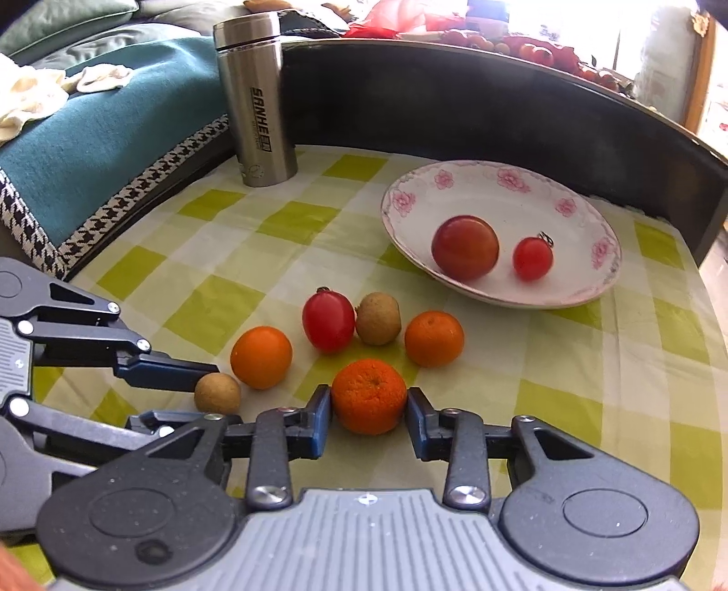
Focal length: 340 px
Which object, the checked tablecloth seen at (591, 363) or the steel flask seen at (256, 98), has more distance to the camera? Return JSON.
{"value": "steel flask"}
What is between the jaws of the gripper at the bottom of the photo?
A small orange fruit
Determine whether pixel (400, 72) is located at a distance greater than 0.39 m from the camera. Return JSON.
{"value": false}
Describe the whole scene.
Small round fruits in orange, red and tan sit on a checked tablecloth, with two more reddish ones on a white plate with pink flowers. A metal flask stands at the back left, near a blue-green cloth with a black and white patterned edge. Dark gripper jaws reach in from the bottom, and another gripper is visible on the left.
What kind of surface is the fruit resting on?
It is on a table covered with a green and white checked cloth.
